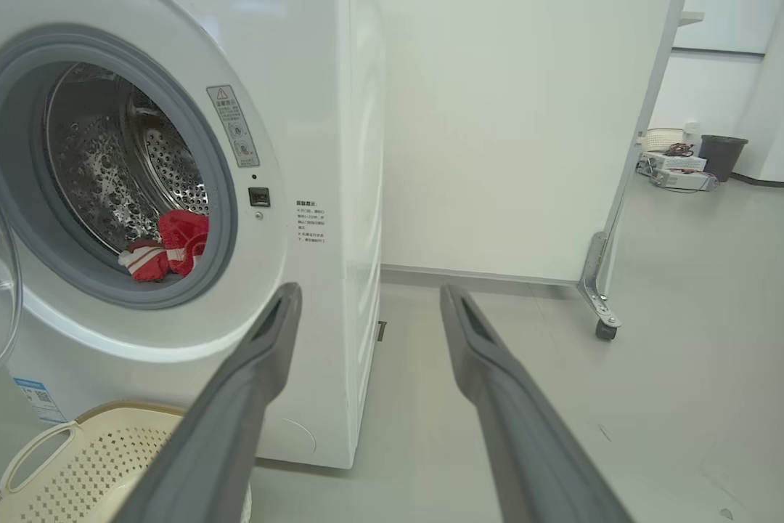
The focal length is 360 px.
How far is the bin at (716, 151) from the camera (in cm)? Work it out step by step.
True span ≈ 23.6 cm
Opposite edges: (701, 144), (736, 162)
Apparent span = √((736 − 701)² + (162 − 144)²) = 39 px
Depth = focal length × true span ÷ apparent span = 360 × 23.6 ÷ 39 = 217.8 cm
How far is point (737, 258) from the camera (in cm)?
121.8
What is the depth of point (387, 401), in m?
0.677
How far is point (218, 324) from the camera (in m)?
0.446
